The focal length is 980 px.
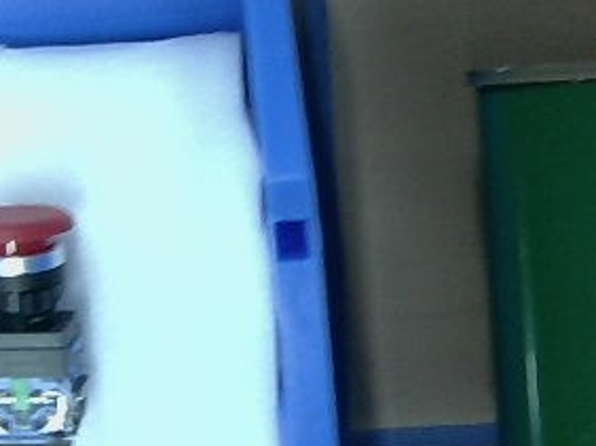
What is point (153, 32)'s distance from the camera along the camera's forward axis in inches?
13.29

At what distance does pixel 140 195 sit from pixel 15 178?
0.145 feet

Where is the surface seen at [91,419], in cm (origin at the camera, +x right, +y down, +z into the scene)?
(-7.4, 7.0, 35.2)

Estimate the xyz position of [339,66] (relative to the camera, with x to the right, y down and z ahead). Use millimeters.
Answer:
(16, -59, 368)

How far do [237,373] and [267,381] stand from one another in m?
0.011

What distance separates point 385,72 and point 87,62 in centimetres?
11.1

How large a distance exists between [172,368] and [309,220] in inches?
5.29

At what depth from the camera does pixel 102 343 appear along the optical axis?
34.9cm

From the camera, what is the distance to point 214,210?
342mm

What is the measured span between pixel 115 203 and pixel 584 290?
0.160 meters

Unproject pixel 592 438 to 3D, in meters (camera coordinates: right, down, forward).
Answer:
(0.095, 0.069, 0.322)

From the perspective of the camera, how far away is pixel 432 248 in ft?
1.242

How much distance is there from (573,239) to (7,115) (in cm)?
19.5

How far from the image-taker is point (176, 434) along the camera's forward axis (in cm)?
35.3

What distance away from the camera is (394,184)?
1.229 feet

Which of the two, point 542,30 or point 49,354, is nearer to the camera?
point 49,354

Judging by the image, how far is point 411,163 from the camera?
14.72 inches

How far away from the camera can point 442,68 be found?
0.370 meters

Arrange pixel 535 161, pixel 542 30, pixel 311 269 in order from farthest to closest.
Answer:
1. pixel 542 30
2. pixel 535 161
3. pixel 311 269

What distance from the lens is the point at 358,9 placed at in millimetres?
365

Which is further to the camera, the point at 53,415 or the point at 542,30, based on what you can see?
the point at 542,30

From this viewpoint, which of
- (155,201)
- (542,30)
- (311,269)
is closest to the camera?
(311,269)
